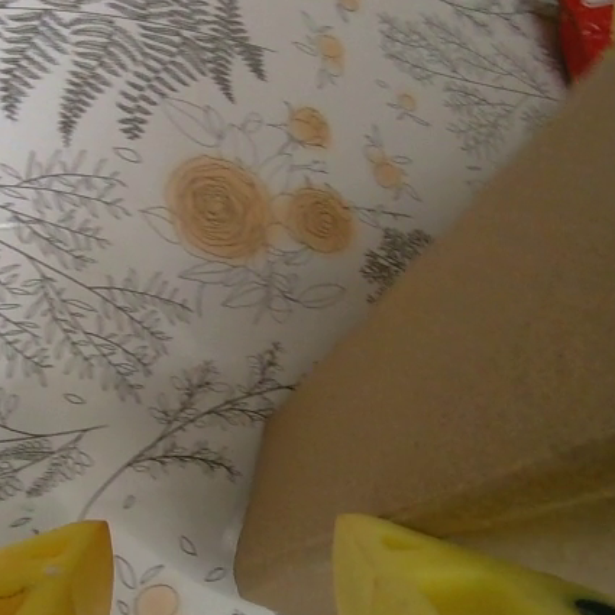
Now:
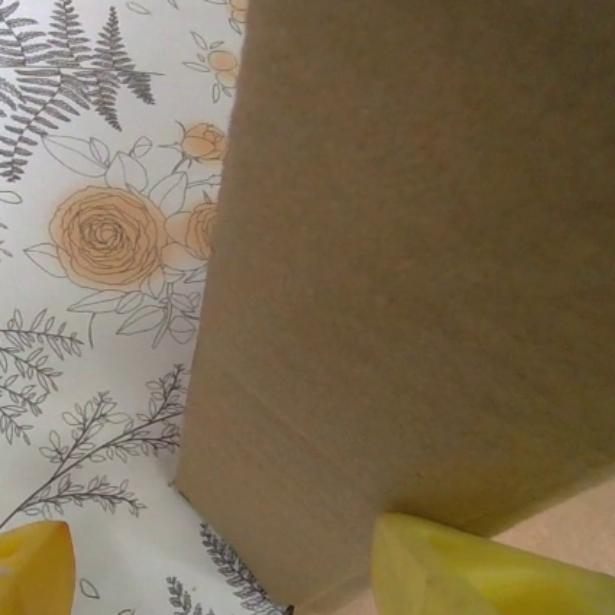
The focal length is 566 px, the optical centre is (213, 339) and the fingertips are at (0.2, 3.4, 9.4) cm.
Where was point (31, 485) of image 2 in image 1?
[140, 443]
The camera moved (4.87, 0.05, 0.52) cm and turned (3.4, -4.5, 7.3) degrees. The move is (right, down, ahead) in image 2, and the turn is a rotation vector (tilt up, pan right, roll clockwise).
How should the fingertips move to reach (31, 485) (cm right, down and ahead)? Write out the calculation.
Match in image 1: (140, 443)
Lens distortion: small
Without the rotation = (140, 443) rotated by (-3.4, 4.5, -7.3) degrees = (200, 483)
Disparity in x = 200 - 31 = 169 px
Pixels from centre = 200 - 213 = -13 px
Depth = (focal length * move right - pixels from centre * move ahead) / disparity = (566 * 4.87 - (-13) * 0.52) / 169 = (2756.42 - (-6.76)) / 169 = 2763.18 / 169 = 16.4 cm
Right of the camera = (x - centre x) * depth / focal length = (31 - 213) * 16.4 / 566 = -5.3 cm
Down from the camera = (y - centre y) * depth / focal length = (485 - 339) * 16.4 / 566 = 4.2 cm
Offset = (right, down, depth) - fingertips = (-5.3, 4.2, 16.4) - (0.2, 3.4, 9.4) = (-5.5, 0.8, 7.0) cm
Between the fingers? no
